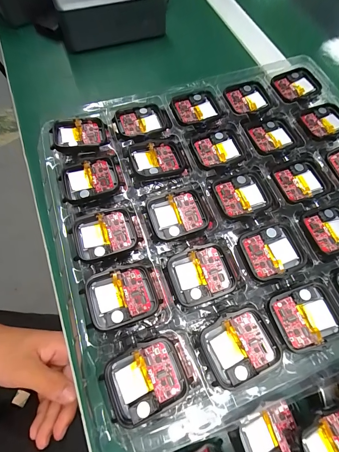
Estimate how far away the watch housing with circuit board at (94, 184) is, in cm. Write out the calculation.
Edge pixels: (62, 187), (117, 170)
True span ≈ 4.6 cm
Apparent span = √((117 - 62)² + (187 - 170)²) = 58 px
Focal length ≈ 250 px
Distance = focal length · true span / apparent span = 250 · 4.6 / 58 = 19.8 cm
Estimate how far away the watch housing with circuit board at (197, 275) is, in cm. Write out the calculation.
Edge pixels: (172, 286), (226, 265)
True span ≈ 4.0 cm
Apparent span = √((226 - 172)² + (286 - 265)²) = 58 px
Distance = focal length · true span / apparent span = 250 · 4.0 / 58 = 17.2 cm
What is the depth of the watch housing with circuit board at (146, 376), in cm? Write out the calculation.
Edge pixels: (110, 401), (179, 360)
True span ≈ 4.8 cm
Apparent span = √((179 - 110)² + (401 - 360)²) = 80 px
Distance = focal length · true span / apparent span = 250 · 4.8 / 80 = 15.0 cm
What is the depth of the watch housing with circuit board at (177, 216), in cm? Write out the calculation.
Edge pixels: (151, 223), (203, 207)
True span ≈ 4.1 cm
Apparent span = √((203 - 151)² + (223 - 207)²) = 54 px
Distance = focal length · true span / apparent span = 250 · 4.1 / 54 = 19.0 cm
